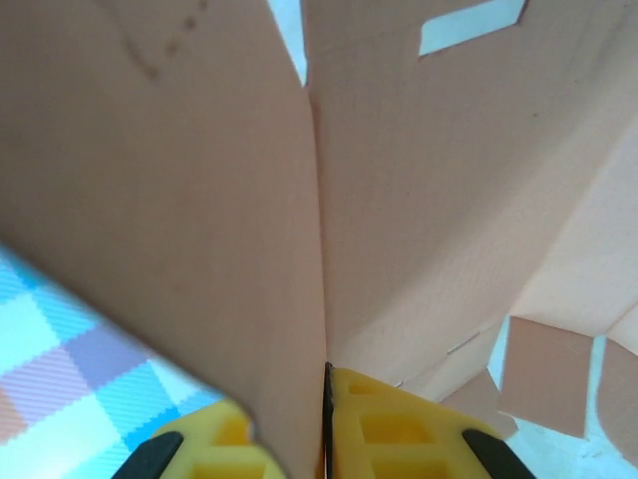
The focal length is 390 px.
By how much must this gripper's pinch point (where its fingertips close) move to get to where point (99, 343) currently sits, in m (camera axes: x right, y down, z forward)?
(-0.325, 0.120, 0.492)

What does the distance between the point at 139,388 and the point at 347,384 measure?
24.86 inches

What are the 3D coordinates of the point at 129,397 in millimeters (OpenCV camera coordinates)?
(-287, 243, 602)

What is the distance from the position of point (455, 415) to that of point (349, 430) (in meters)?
0.019

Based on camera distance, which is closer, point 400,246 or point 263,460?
point 263,460

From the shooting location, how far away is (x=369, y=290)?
9.6 centimetres

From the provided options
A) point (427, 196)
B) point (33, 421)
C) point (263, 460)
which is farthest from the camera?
point (33, 421)

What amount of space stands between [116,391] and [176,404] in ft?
0.311

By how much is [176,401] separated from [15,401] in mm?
217

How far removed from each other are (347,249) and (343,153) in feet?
0.075

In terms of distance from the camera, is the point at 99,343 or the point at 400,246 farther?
the point at 99,343

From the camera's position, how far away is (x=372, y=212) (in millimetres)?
77

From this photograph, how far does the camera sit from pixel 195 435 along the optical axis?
61mm

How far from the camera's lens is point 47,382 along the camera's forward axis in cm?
55.9

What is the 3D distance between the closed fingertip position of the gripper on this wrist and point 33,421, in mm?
650

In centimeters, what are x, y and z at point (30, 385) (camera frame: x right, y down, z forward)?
(-40.3, 20.5, 55.1)

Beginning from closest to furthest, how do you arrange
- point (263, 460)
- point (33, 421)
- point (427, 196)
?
point (263, 460)
point (427, 196)
point (33, 421)

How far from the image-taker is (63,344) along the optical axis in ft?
1.858

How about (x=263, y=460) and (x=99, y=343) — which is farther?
(x=99, y=343)

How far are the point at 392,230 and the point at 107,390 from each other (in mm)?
646

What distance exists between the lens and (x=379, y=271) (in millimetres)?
92

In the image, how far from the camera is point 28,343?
1.803 feet

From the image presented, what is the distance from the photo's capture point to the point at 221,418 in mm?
67

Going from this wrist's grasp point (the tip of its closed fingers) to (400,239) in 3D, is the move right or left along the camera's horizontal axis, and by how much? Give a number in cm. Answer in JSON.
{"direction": "right", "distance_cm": 1.8}

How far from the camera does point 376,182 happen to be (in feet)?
0.238

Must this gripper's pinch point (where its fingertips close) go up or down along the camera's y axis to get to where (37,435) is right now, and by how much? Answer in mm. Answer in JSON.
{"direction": "down", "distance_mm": 243}

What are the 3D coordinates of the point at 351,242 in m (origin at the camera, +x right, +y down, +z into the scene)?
(0.007, 0.000, 0.080)
